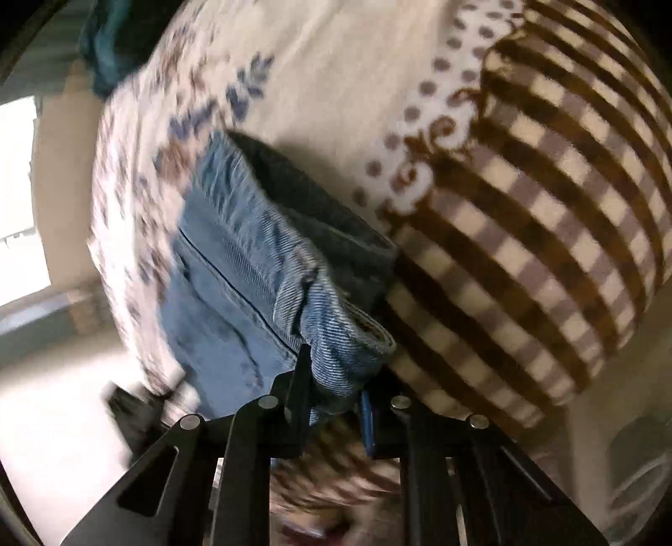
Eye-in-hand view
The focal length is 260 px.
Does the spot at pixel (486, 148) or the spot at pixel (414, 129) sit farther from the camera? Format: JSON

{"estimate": "spot at pixel (414, 129)"}

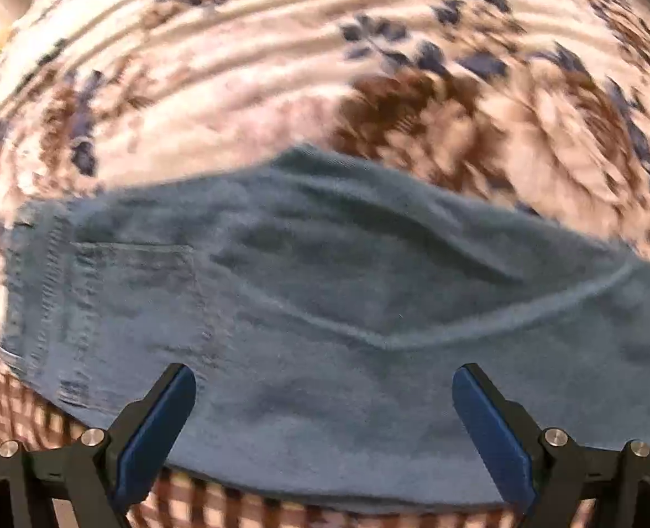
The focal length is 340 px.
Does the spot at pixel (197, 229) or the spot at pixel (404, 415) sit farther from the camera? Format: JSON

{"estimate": "spot at pixel (197, 229)"}

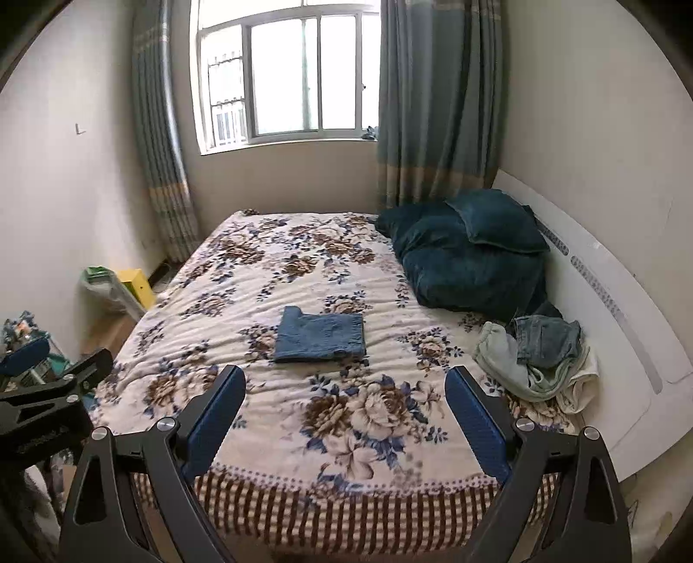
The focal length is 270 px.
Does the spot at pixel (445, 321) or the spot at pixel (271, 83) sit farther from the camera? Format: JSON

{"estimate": "spot at pixel (271, 83)"}

